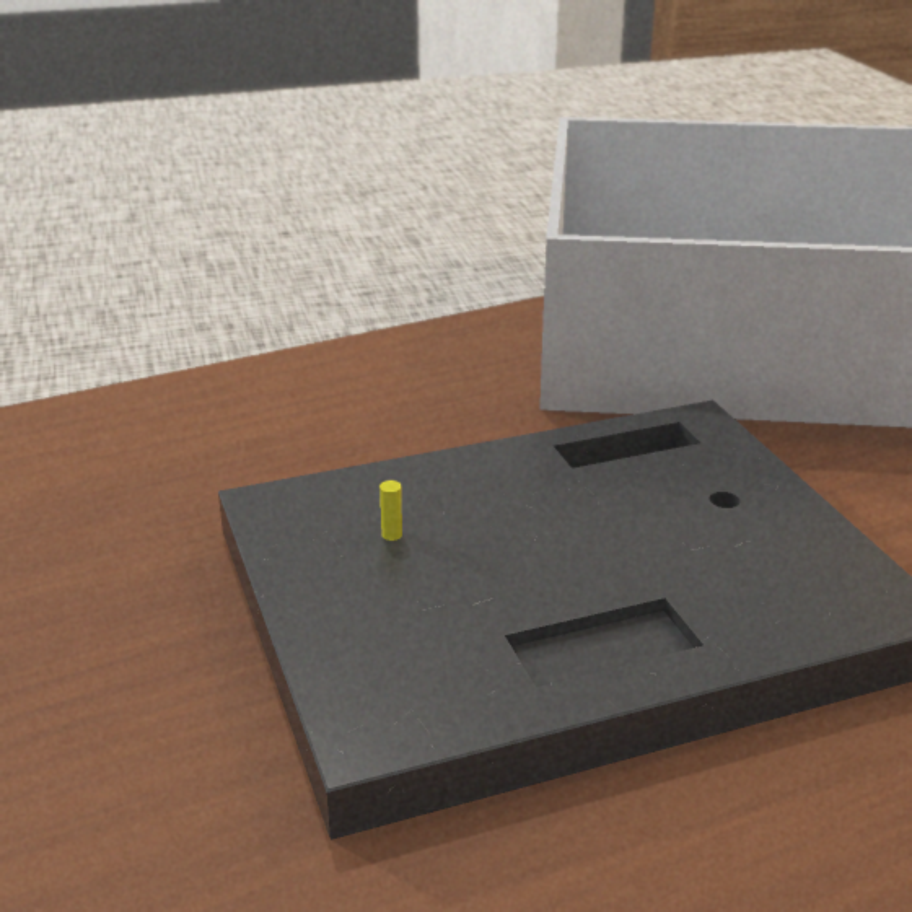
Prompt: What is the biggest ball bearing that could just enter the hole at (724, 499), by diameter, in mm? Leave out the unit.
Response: 8

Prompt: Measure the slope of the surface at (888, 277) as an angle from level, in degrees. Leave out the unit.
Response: 90

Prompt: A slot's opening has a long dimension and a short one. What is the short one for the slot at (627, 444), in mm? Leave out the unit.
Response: 14

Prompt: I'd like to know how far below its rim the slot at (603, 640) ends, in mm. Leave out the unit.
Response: 4

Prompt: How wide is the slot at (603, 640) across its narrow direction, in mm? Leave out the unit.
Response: 19

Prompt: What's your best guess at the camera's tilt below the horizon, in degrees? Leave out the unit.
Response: 31

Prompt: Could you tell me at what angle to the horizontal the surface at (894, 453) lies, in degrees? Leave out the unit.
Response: 0

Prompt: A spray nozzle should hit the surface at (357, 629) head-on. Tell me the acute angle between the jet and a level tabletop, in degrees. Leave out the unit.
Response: 90

